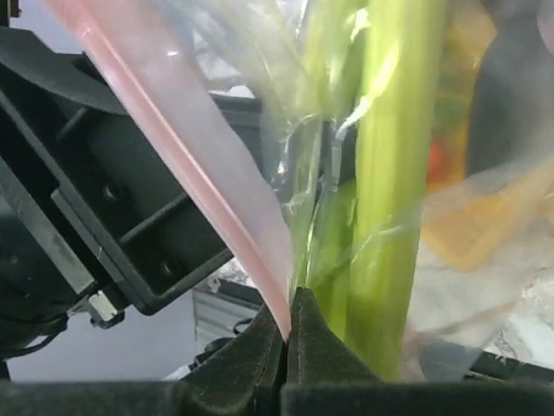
Input: Who is nearer to the camera, the spot at pixel column 54, row 210 or the spot at pixel column 256, row 298?
Output: the spot at pixel column 54, row 210
Input: What's the distance to the spot at pixel column 224, row 282 from the camera position? Roughly is fine.
Output: 0.76m
Input: Work out how far the spot at pixel column 66, row 195 is from the camera's viewpoint. Roughly is fine.
Output: 0.16m
Input: What's the camera depth reading for the spot at pixel column 246, row 354? Roughly is fine.
Output: 0.09m
Input: Give me the depth of the spot at pixel column 310, row 192. Roughly is fine.
Output: 0.16m
Input: Determine the distance from the spot at pixel column 54, row 210 to the spot at pixel column 256, row 298. Roughly is fine.
Output: 0.54m
Input: Calculate the distance from the spot at pixel column 246, row 354 to the spot at pixel column 310, row 192. Roughly is fine.
Output: 0.08m
Input: How far does the camera sit from the spot at pixel column 73, row 112? Roughly is fine.
Output: 0.17m
